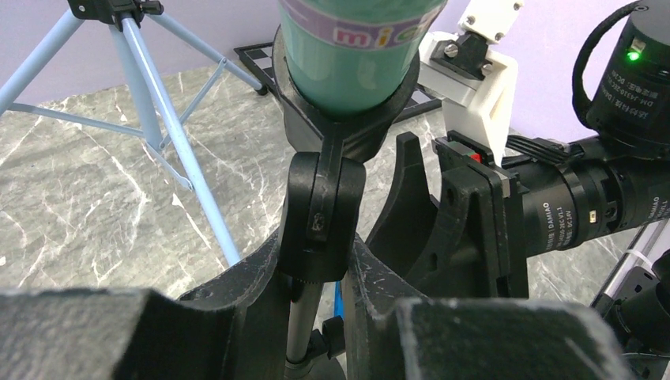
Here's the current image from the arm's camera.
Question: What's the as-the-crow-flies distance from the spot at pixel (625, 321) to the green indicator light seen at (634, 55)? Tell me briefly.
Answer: My estimate is 389 millimeters.

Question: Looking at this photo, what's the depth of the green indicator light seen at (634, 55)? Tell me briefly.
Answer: Somewhere near 143 millimeters.

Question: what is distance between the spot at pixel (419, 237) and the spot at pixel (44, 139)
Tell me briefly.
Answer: About 527 millimeters, straight-line.

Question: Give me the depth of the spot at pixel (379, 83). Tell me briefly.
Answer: The depth is 85 millimeters.

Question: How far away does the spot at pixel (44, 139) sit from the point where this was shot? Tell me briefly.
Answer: That's 468 millimeters.

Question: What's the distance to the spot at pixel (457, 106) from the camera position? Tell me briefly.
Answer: It's 170 millimeters away.

